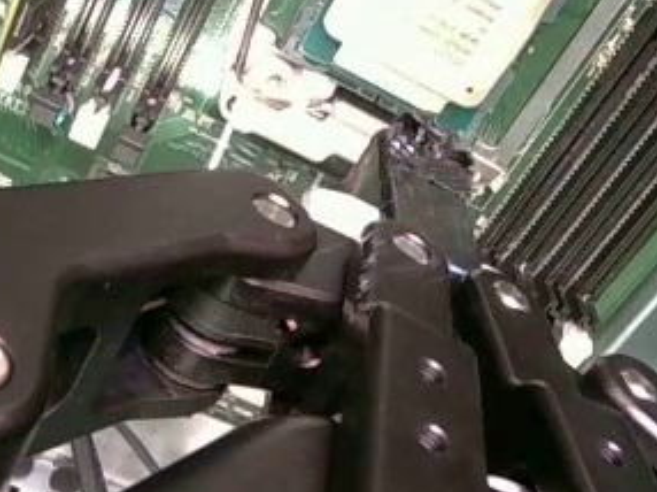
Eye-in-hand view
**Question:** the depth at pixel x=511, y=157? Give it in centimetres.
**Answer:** I'd estimate 22.7 centimetres.

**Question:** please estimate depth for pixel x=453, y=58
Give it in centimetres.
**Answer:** The camera is 20.6 centimetres from pixel x=453, y=58.

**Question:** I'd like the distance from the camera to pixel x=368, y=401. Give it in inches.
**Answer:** 3.5 inches from the camera.

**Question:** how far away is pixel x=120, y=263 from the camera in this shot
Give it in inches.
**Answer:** 3.6 inches or so.

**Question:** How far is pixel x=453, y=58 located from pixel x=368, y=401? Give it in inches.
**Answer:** Roughly 5.3 inches.

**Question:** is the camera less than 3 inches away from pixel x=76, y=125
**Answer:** no

